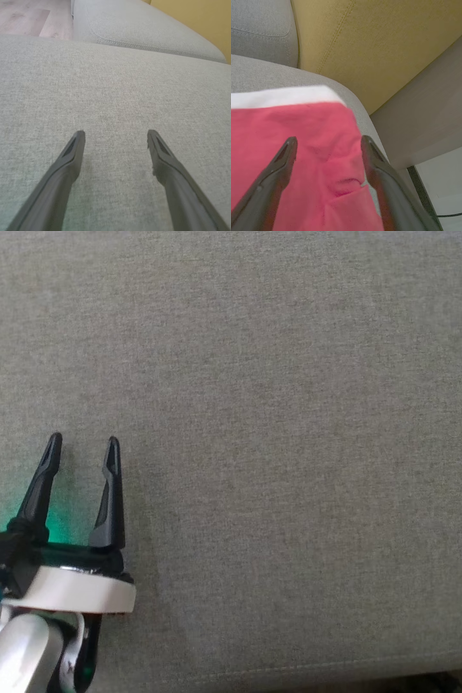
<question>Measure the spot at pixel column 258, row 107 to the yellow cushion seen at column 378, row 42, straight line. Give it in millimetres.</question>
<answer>A straight line from the spot at pixel column 258, row 107 to the yellow cushion seen at column 378, row 42 would be 263 mm long.</answer>
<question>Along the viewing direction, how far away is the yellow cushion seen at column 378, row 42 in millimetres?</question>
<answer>The depth of the yellow cushion seen at column 378, row 42 is 332 mm.</answer>
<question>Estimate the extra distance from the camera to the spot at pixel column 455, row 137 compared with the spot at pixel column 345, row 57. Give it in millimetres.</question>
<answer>The spot at pixel column 455, row 137 sits deeper in the scene than the spot at pixel column 345, row 57, by 108 mm.</answer>
